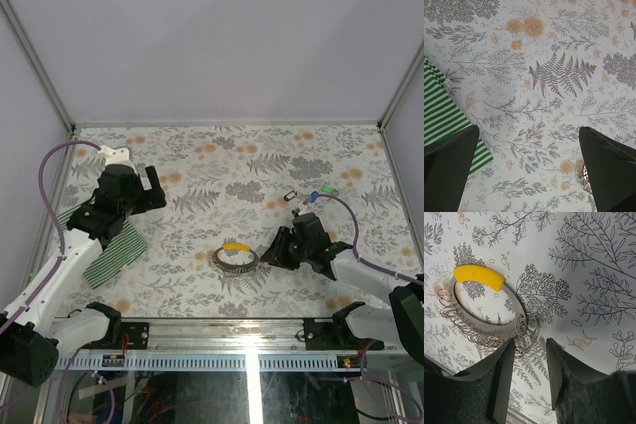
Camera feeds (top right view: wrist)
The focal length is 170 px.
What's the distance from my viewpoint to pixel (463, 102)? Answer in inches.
12.5
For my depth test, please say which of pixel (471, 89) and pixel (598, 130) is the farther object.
pixel (598, 130)
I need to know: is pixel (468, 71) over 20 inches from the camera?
No
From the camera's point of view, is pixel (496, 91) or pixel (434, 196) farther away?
pixel (496, 91)
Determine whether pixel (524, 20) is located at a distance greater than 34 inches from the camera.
No
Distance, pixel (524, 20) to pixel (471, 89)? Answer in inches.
7.1
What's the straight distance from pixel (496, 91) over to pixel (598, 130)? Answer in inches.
9.2
